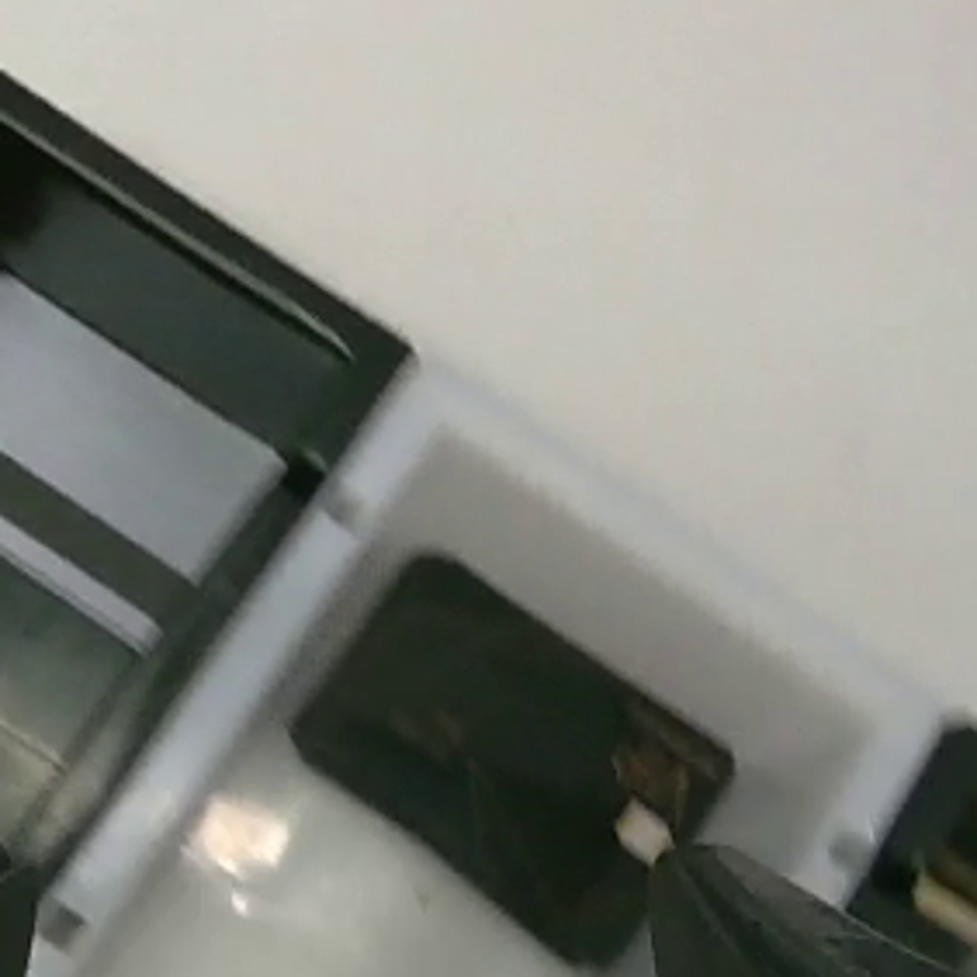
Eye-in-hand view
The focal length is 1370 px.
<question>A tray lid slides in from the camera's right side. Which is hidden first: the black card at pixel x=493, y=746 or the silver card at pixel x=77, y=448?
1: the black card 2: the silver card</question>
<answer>1</answer>
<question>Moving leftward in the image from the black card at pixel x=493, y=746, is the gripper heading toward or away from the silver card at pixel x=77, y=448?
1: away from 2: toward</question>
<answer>2</answer>
